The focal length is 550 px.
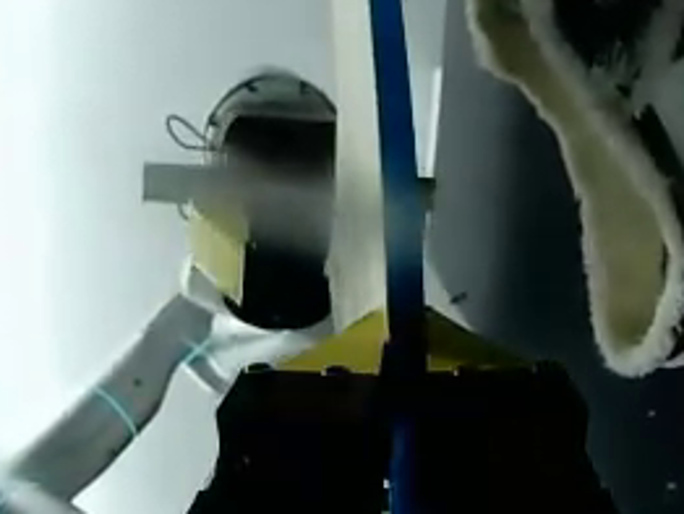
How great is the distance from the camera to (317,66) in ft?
4.821

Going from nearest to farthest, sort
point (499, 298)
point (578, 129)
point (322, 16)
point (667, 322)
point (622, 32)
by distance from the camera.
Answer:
1. point (622, 32)
2. point (667, 322)
3. point (578, 129)
4. point (499, 298)
5. point (322, 16)

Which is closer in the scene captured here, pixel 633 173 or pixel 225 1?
pixel 633 173

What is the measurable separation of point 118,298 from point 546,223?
5.473ft

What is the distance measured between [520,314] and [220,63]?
4.383 feet

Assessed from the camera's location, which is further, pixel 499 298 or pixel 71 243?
pixel 71 243

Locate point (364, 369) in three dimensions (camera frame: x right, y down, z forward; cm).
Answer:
(0.4, 2.0, 9.8)

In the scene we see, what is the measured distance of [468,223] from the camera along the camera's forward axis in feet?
1.840

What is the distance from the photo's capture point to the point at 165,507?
6.443 ft

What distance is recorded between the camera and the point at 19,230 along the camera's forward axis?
172.5cm

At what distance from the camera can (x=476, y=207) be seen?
534 millimetres

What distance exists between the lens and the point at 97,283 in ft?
5.727

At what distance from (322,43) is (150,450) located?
153.8 centimetres

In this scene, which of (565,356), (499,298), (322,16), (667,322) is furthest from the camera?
(322,16)

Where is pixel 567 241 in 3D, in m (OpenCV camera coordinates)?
(0.136, -0.005, 0.316)

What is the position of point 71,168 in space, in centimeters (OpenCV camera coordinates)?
(-88.4, -24.0, 163.3)

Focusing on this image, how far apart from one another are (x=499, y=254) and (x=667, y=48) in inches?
14.02

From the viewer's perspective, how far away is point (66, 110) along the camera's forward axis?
157.6 centimetres

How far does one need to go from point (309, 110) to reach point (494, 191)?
0.719 ft

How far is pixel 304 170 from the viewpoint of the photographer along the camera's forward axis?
251 millimetres

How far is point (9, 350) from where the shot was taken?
74.67 inches

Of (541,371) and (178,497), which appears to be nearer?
(541,371)

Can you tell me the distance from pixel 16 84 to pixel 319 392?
1.925 m
